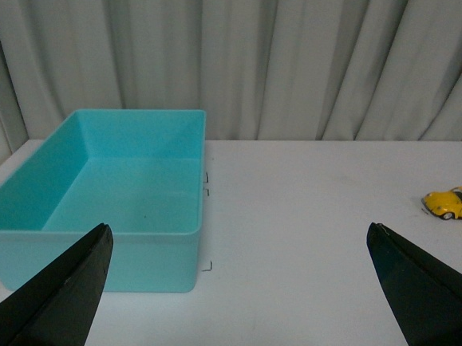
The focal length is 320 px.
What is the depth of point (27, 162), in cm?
43.7
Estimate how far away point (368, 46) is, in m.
0.562
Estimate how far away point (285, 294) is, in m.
0.376
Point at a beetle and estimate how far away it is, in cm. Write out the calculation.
Location: (444, 203)
Endpoints: (441, 191), (443, 218)
Size in pixels = sqrt((443 - 441)^2 + (218 - 191)^2) = 27 px
Physical size: about 4.3 cm
Depth = focal length * physical size / size in pixels = 320 * 4.3 / 27 = 51.0 cm
